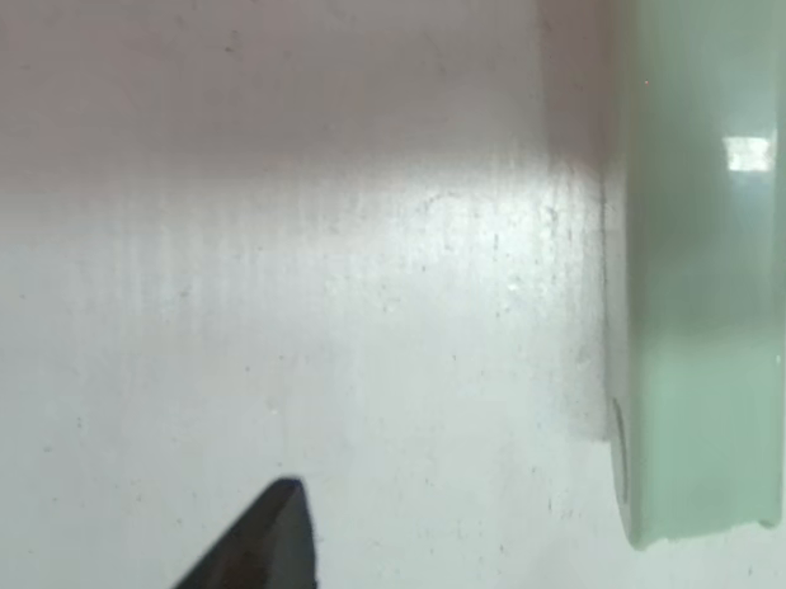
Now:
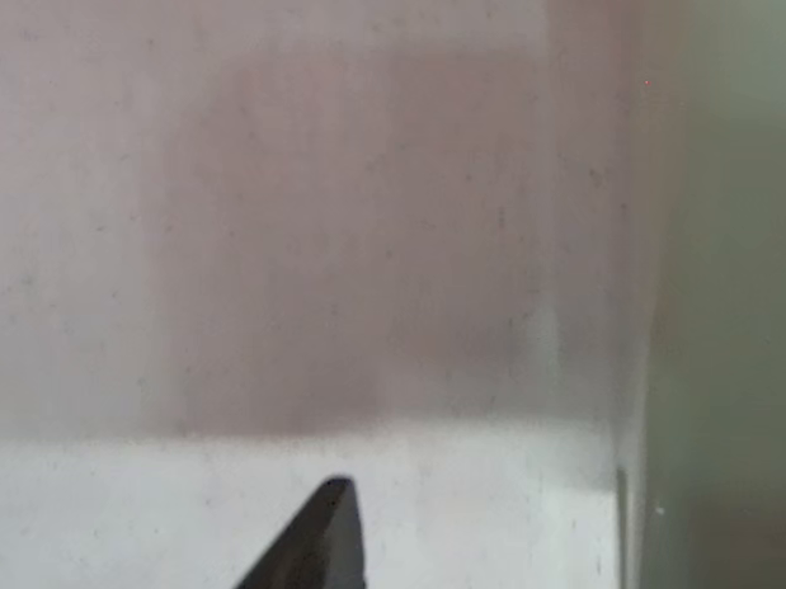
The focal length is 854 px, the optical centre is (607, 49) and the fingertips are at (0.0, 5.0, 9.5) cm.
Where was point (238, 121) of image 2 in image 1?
[340, 181]
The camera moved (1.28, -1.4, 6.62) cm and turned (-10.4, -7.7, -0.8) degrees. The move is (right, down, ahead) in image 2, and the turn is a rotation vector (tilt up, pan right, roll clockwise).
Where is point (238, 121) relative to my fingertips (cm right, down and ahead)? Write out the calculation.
Same point in image 1: (340, 181)
Lens distortion: small
With the camera's turn undone = (340, 181) rotated by (10.4, 7.7, 0.8) degrees = (463, 20)
Parallax in x = 463 - 238 = 225 px
Pixels from centre = 463 - 607 = -144 px
Depth = (focal length * move right - pixels from centre * move ahead) / parallax = (854 * 1.28 - (-144) * 6.62) / 225 = (1093.12 - (-953.28)) / 225 = 2046.4 / 225 = 9.1 cm
Right of the camera = (x - centre x) * depth / focal length = (238 - 607) * 9.1 / 854 = -3.9 cm
Down from the camera = (y - centre y) * depth / focal length = (121 - 49) * 9.1 / 854 = 0.8 cm
From the fingertips = (right, down, depth) - fingertips = (-3.9, 0.8, 9.1) - (0.0, 5.0, 9.5) = (-3.9, -4.2, -0.4) cm
If I closed now, would that point be between the fingertips? no
